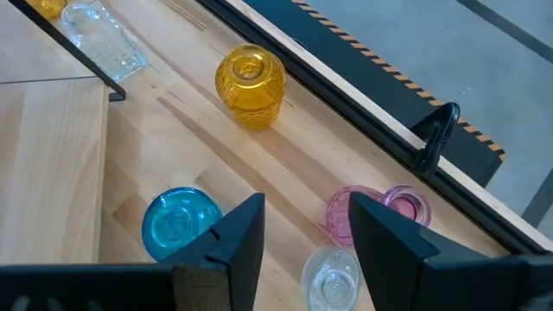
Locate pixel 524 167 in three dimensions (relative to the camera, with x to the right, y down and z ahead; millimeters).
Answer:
(1068, 48, 1226)

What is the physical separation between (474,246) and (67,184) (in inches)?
17.83

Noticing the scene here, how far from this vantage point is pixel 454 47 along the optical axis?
136.8 centimetres

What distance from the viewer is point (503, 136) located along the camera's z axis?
1.260 metres

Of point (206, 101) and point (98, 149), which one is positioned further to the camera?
point (206, 101)

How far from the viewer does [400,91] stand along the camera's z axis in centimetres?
125.1

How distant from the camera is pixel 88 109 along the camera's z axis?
1.018 feet

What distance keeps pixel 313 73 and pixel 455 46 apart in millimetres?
1365

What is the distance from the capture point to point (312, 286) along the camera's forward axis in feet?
0.822

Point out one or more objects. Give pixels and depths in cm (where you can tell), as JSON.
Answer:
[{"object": "clear vase", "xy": [333, 276]}, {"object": "teal vase", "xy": [177, 225], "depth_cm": 23.5}, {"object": "pink vase", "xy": [406, 205], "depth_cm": 19.8}]

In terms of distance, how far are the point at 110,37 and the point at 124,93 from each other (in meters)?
0.074

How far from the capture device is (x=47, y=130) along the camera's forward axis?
0.303 metres

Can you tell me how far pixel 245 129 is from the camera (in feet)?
1.163

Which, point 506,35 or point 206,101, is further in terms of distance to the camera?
point 506,35

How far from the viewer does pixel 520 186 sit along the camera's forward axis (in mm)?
1204

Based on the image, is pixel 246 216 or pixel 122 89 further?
pixel 122 89

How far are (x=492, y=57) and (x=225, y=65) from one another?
158.5 centimetres

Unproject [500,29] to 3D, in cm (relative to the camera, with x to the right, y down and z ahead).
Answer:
(110.0, -63.6, 140.4)
